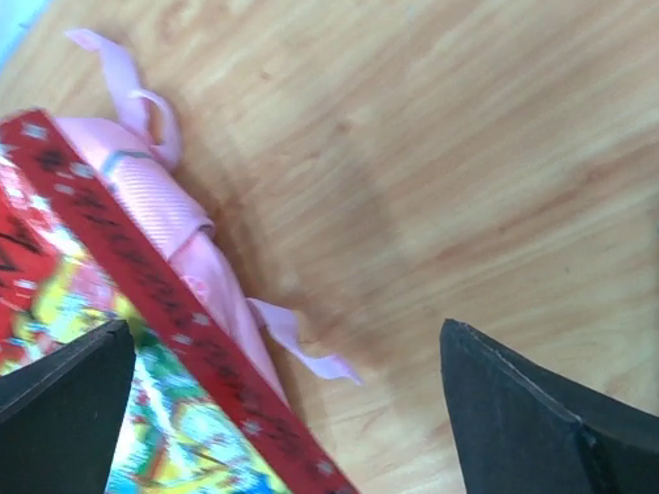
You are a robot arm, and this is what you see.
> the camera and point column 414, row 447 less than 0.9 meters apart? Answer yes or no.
yes
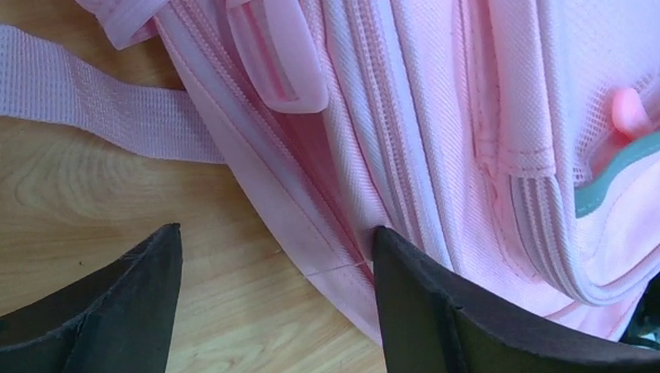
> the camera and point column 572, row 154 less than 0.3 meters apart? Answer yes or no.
yes
